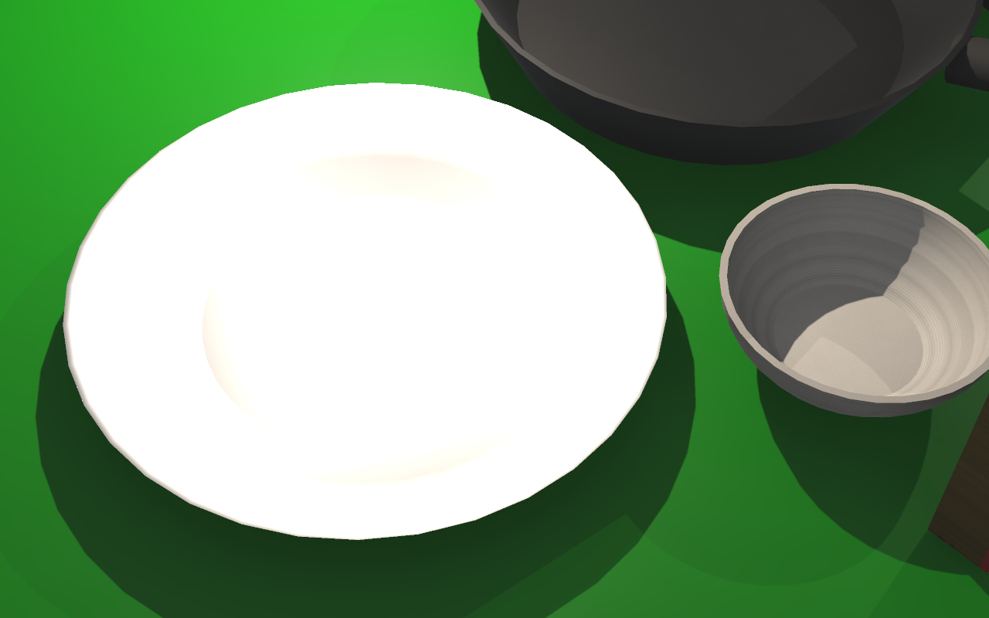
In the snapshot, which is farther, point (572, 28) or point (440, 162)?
point (572, 28)

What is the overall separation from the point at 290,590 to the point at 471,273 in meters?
0.157

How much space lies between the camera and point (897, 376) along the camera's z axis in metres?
0.564

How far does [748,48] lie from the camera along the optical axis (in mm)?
690

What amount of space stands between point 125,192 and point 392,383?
0.461 ft

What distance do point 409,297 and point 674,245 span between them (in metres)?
0.115

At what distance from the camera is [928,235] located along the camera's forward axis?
1.908 ft

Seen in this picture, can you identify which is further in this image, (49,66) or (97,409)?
(49,66)

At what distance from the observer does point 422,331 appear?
57.5 cm

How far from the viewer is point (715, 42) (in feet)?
2.270

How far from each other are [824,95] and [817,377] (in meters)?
0.166

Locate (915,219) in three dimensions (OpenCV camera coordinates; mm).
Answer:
(169, -36, 583)

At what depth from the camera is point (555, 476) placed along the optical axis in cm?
50.8

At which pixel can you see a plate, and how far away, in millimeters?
(365, 310), 582 millimeters

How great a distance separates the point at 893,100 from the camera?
0.611 m

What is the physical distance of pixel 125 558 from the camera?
1.681 ft

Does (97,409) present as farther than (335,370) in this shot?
No

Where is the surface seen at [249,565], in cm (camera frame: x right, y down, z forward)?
(-8.6, 9.0, 51.1)
